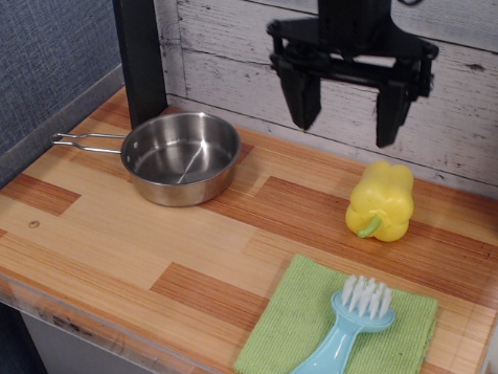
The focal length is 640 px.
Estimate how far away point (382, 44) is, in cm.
35.9
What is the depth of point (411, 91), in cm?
36.8
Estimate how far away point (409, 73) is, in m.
0.360
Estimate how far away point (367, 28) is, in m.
0.350
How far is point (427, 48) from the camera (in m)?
0.351
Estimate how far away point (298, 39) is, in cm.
37.3
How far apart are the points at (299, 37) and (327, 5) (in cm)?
3.2
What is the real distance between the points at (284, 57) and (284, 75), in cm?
1.1
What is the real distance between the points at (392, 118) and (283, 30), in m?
0.084
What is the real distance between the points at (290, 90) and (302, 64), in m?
0.018
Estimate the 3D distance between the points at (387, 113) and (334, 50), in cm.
4.9
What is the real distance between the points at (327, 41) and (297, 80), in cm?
3.4
